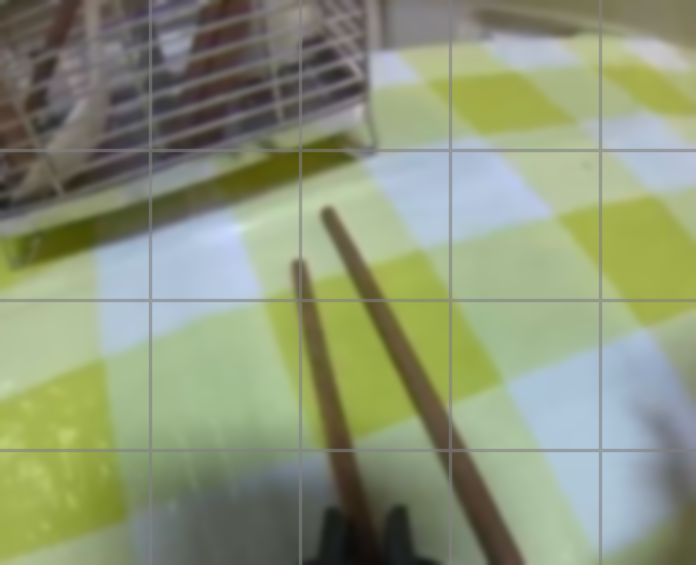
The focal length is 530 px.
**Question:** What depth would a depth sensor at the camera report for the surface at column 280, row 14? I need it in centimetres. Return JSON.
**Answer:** {"estimate_cm": 17.0}

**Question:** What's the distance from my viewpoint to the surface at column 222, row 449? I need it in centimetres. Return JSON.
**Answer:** {"estimate_cm": 13.7}

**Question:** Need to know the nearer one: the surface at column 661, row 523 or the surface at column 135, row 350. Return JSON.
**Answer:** {"estimate": "surface at column 661, row 523"}

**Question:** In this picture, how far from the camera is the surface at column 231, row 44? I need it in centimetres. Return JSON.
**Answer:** {"estimate_cm": 16.8}

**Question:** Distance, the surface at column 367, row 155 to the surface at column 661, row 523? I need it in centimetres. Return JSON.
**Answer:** {"estimate_cm": 17.3}

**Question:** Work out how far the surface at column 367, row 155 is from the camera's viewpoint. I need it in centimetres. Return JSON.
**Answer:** {"estimate_cm": 21.9}

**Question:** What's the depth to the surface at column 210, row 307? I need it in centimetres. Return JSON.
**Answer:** {"estimate_cm": 17.1}

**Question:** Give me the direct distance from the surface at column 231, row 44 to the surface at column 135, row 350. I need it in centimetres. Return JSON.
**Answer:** {"estimate_cm": 10.7}

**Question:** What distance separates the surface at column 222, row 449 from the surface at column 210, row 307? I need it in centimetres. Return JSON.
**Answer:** {"estimate_cm": 5.1}

